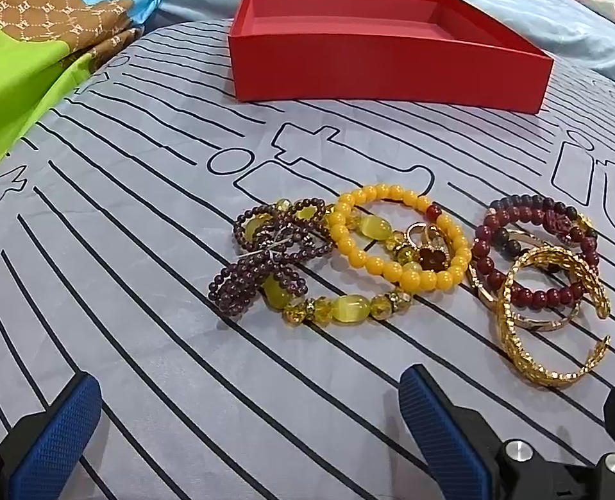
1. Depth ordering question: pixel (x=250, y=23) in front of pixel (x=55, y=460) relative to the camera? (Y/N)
N
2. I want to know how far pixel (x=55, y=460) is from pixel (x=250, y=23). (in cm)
~40.2cm
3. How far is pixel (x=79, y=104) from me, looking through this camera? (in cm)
~26.8cm
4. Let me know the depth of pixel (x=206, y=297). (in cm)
~15.0cm
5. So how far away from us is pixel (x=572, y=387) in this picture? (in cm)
~12.5cm
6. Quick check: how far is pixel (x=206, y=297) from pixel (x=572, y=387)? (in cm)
~15.4cm
